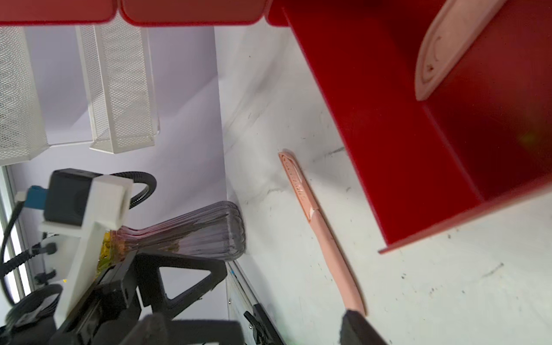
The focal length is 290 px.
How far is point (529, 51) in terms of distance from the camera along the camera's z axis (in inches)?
4.85

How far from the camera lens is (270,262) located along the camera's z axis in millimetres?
412

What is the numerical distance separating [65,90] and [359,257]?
1.740 ft

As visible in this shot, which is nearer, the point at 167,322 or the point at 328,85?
the point at 328,85

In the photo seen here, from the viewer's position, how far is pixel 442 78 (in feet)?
0.502

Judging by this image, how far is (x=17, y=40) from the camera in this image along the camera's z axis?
1.277 feet

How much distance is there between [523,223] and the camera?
0.135m

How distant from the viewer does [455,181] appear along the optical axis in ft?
0.488

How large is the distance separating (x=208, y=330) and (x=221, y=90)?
1.366 feet

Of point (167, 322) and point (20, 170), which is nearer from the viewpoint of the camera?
point (167, 322)

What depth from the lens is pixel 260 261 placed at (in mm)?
449

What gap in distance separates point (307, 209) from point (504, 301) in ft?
0.535

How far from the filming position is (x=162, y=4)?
12.8 cm

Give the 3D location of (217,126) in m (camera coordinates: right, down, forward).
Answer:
(-0.126, -0.090, 0.597)

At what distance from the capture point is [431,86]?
0.155m

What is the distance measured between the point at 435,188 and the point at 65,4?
17.9 cm

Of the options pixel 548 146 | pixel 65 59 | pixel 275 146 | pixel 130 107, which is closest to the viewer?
pixel 548 146

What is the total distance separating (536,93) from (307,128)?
17.2cm

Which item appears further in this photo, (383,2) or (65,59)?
(65,59)

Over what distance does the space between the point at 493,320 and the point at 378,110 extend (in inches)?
4.28

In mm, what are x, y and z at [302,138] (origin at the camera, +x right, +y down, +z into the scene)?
(24, -32, 290)

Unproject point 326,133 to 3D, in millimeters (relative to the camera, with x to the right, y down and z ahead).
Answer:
(41, -31, 254)

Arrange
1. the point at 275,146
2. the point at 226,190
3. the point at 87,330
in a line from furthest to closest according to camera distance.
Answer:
the point at 226,190, the point at 275,146, the point at 87,330
